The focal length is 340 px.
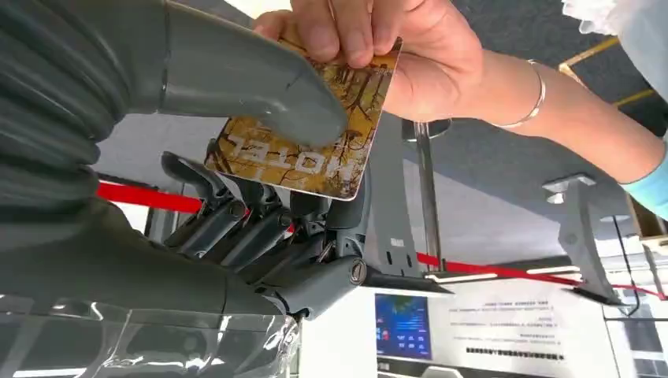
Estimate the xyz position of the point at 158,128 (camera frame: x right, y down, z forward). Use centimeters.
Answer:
(-112.4, -40.2, 216.7)

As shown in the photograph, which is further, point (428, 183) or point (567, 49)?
point (428, 183)

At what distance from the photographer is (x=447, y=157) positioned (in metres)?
2.47

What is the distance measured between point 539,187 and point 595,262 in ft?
2.41

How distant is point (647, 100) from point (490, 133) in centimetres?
77.0

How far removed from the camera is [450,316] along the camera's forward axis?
750.1 centimetres

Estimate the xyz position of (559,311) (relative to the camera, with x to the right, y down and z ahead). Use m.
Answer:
(4.002, 2.134, 5.998)

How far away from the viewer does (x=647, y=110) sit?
1.87 m

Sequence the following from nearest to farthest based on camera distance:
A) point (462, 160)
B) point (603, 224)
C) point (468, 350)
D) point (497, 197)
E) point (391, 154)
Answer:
point (391, 154), point (462, 160), point (497, 197), point (603, 224), point (468, 350)

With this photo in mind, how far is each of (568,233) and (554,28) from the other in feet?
6.42

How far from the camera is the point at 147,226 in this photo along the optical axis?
2.97 meters

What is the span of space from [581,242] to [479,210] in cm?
110.2

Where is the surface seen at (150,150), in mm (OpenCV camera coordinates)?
(-1334, -301, 2452)

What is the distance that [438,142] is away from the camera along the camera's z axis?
2.25 meters

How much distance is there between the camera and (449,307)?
24.865 feet

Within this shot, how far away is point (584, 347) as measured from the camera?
5.61 metres

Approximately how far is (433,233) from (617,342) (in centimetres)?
602.8

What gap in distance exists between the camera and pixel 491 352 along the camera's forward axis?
6.64m

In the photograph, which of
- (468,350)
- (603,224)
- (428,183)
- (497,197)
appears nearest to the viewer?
(428,183)

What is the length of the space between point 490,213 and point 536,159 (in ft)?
4.43

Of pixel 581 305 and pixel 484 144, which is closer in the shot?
pixel 484 144

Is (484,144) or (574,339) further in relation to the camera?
(574,339)

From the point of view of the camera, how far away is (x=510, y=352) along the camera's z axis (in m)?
6.38
